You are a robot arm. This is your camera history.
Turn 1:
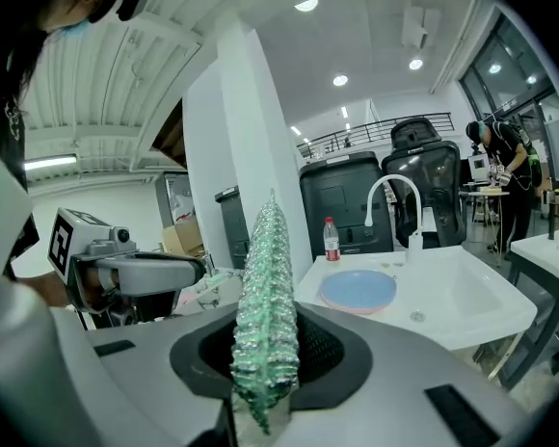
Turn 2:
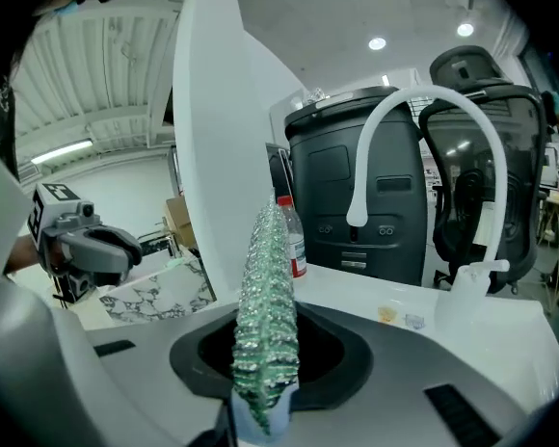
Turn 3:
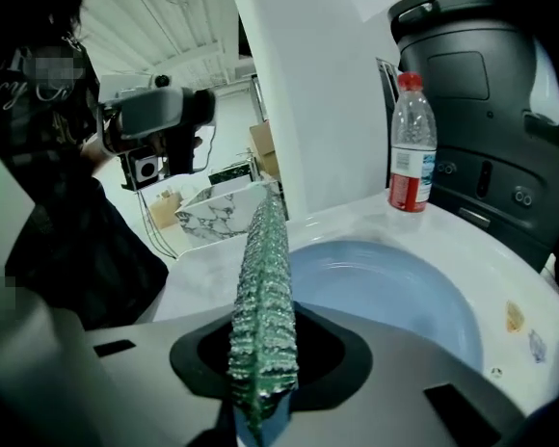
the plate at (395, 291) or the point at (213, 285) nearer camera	plate at (395, 291)
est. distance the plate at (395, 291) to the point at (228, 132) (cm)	395.9
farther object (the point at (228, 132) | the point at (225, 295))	point at (228, 132)
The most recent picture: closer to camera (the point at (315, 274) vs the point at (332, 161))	point at (315, 274)
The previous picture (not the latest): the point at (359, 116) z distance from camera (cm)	41.7
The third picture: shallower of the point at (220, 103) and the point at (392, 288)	point at (392, 288)
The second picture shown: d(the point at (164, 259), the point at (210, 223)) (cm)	74.2
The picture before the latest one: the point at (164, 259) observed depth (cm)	76.8
